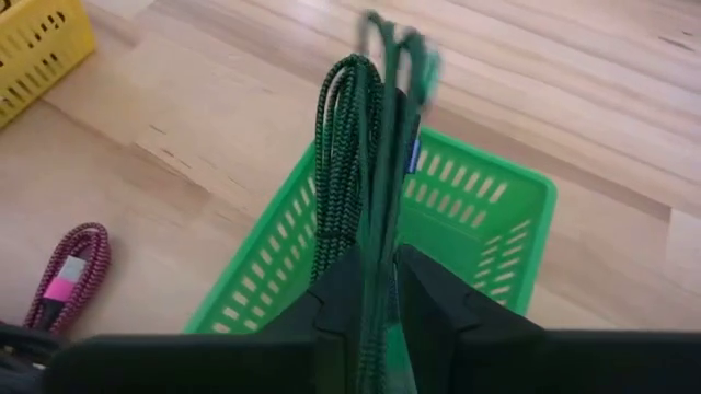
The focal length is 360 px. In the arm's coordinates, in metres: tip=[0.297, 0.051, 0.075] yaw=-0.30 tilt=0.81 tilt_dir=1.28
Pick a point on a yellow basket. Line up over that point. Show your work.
Yellow basket: pixel (47, 38)
Going straight down, the gripper lands at: (367, 308)
Offset right in the picture ≈ -0.212 m
Offset up in the picture ≈ 0.166 m
Picture right, in the arm's axes = (cos(yaw), sin(yaw)) = (cos(-0.30), sin(-0.30)) = (0.955, -0.296)
Picture up, in the arm's axes = (-sin(yaw), cos(yaw)) = (0.296, 0.955)
Move = offset right * picture right + offset up * picture up = -0.212 * (0.955, -0.296) + 0.166 * (0.296, 0.955) = (-0.153, 0.221) m
Goal = tip + move = (0.297, 0.051) + (-0.153, 0.221) = (0.144, 0.272) m
Length of the move = sqrt((-0.153)^2 + 0.221^2) = 0.269 m
Lined up already (within 0.02 m)? 0.269 >= 0.02, so no
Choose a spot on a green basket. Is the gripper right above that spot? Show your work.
Green basket: pixel (478, 204)
Going straight down, the gripper lands at: (367, 308)
Offset right in the picture ≈ 0.059 m
Offset up in the picture ≈ 0.051 m
Picture right, in the arm's axes = (cos(yaw), sin(yaw)) = (cos(-0.30), sin(-0.30)) = (0.955, -0.296)
Picture up, in the arm's axes = (-sin(yaw), cos(yaw)) = (0.296, 0.955)
Move = offset right * picture right + offset up * picture up = 0.059 * (0.955, -0.296) + 0.051 * (0.296, 0.955) = (0.071, 0.031) m
Goal = tip + move = (0.297, 0.051) + (0.071, 0.031) = (0.368, 0.082) m
Length of the move = sqrt(0.071^2 + 0.031^2) = 0.077 m
Lined up (within 0.02 m)? 0.077 >= 0.02, so no
